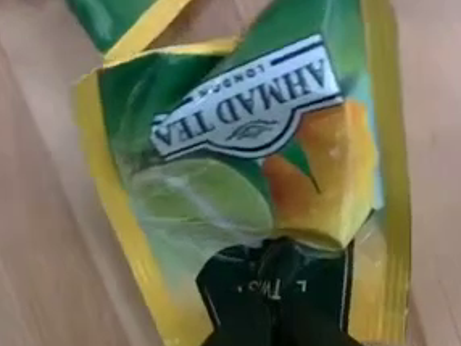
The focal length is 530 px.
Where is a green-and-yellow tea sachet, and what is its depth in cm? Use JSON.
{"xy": [244, 129], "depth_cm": 9.0}
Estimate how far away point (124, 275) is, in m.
0.104
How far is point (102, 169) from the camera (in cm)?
9.5
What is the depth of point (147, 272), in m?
0.101
